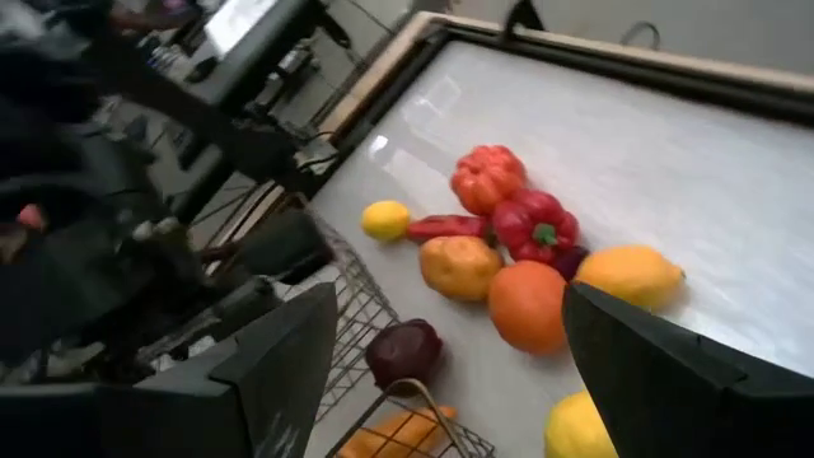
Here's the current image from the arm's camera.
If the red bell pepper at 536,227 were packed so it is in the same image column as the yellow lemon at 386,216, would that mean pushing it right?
No.
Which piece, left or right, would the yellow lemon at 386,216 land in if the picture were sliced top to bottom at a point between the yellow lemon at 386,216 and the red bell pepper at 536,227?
Left.
